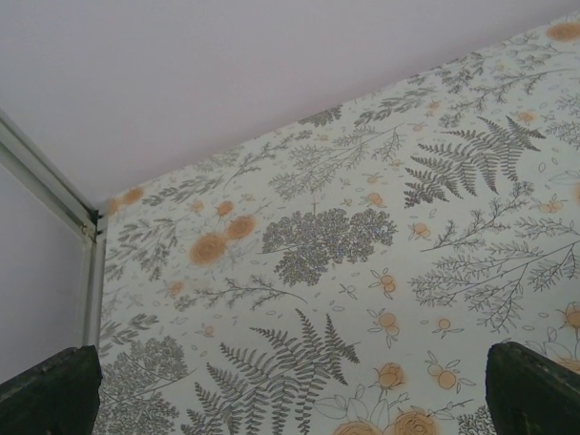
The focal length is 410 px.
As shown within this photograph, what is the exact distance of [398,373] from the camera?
302mm

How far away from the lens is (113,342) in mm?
388

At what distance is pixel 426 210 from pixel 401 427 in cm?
19.2

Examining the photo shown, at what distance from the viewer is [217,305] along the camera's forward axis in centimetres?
38.1

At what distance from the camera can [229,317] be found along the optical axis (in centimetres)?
37.1

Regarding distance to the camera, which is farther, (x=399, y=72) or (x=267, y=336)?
(x=399, y=72)

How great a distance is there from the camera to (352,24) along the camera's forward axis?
478 millimetres

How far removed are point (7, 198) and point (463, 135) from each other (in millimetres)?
491

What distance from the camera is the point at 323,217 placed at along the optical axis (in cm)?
41.6

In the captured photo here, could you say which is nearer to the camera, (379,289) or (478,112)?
(379,289)

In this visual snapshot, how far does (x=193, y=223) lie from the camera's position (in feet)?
1.51

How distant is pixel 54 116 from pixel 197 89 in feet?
0.54

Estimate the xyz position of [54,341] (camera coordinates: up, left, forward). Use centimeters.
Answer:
(-12.9, 24.5, 42.2)

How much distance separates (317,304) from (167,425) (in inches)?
6.05

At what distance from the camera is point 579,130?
39.9 cm

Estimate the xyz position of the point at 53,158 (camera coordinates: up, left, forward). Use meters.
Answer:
(0.071, 0.288, 0.495)

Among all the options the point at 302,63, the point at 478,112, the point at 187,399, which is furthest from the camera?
the point at 302,63

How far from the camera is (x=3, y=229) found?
0.41 metres

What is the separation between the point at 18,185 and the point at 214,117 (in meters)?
0.24

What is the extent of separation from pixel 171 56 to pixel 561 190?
0.41 m

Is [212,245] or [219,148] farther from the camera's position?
[219,148]

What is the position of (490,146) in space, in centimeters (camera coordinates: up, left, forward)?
(7.1, -20.1, 41.6)

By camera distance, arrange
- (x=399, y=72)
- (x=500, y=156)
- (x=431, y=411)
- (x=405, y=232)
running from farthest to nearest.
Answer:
(x=399, y=72) > (x=500, y=156) > (x=405, y=232) > (x=431, y=411)
